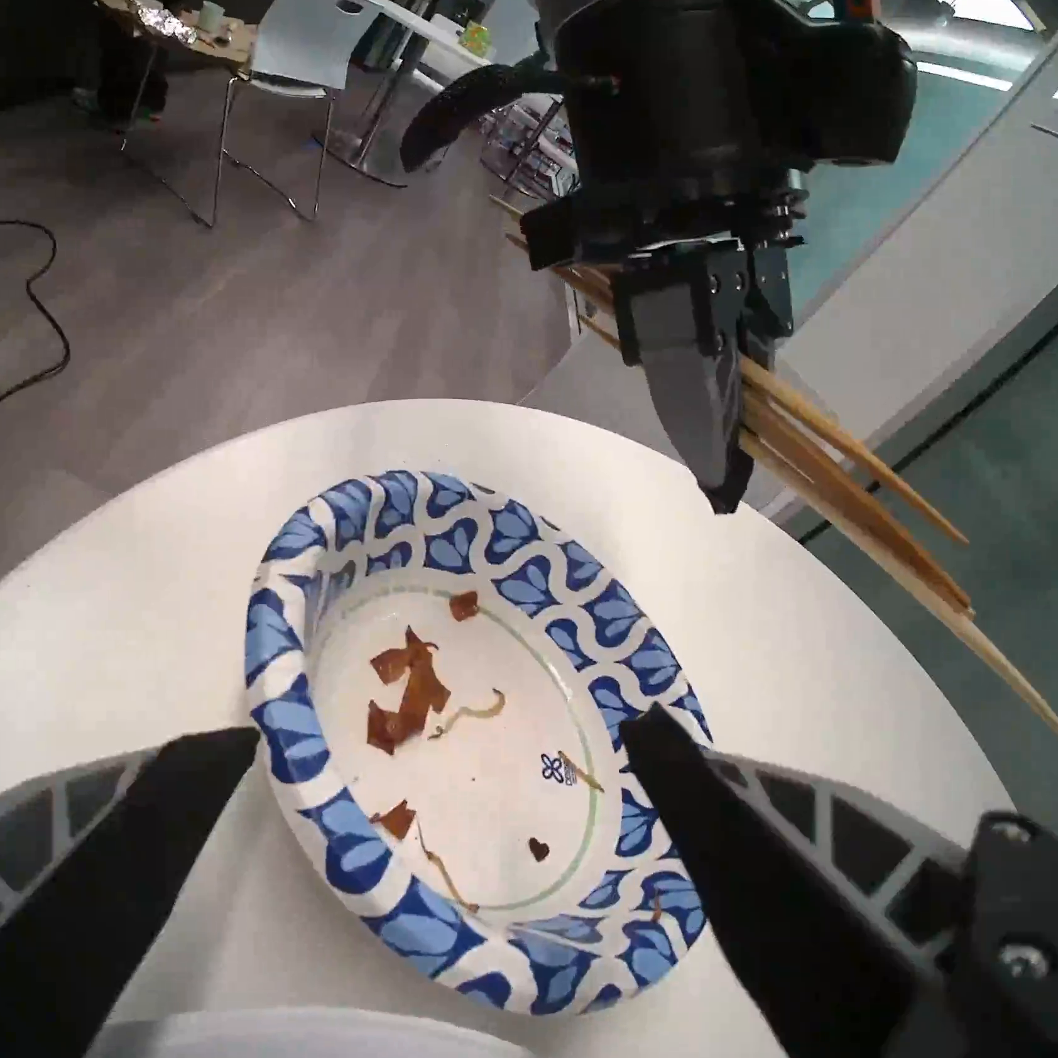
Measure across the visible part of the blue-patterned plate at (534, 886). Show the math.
Real span ≈ 16.7 cm
Edge pixels: (311, 501), (653, 982)
Apparent span = sqrt((653 - 311)^2 + (982 - 501)^2) = 590 px
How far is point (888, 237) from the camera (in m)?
1.150
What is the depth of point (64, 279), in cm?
138.8
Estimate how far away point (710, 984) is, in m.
0.208
